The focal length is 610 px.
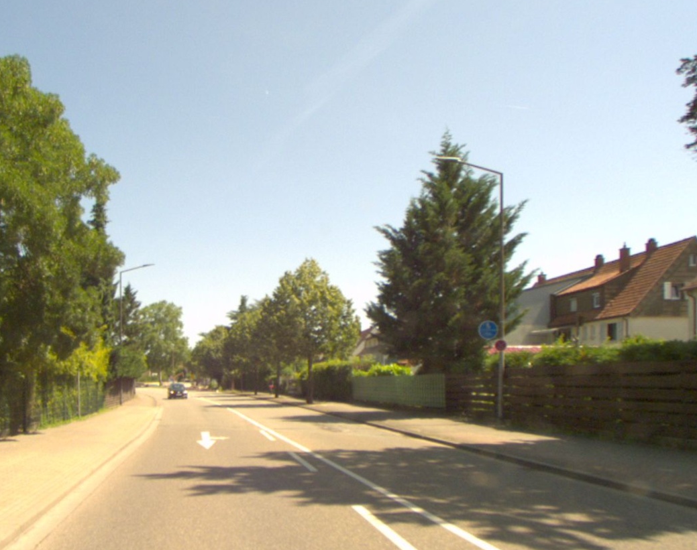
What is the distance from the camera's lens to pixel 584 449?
1483 centimetres

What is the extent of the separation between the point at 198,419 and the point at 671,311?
37.1m

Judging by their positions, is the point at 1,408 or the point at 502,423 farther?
the point at 502,423

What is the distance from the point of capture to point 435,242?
26.4 metres

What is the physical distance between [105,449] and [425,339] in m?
14.7

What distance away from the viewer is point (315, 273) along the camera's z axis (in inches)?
1516

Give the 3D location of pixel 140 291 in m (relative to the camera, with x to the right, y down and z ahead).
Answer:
(-18.41, 1.26, 51.68)

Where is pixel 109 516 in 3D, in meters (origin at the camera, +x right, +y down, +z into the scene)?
(-2.94, 2.95, 6.78)

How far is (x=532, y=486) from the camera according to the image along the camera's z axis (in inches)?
404

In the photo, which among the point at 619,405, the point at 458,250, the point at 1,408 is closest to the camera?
the point at 1,408

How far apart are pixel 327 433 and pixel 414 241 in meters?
10.3

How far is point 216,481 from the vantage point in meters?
9.37

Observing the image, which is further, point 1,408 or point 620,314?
point 620,314

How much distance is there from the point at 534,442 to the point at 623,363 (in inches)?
107

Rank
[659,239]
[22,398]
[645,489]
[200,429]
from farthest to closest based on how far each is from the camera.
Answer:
[659,239]
[200,429]
[22,398]
[645,489]

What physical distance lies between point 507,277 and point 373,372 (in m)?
12.2

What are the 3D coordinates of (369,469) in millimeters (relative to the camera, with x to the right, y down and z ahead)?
(325, 3599, 11306)

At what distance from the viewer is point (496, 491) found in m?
9.48

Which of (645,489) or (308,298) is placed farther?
(308,298)

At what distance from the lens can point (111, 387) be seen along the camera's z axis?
32.4 m

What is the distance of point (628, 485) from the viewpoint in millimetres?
10147

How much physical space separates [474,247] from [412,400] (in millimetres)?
7632

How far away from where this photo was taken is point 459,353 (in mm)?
26306
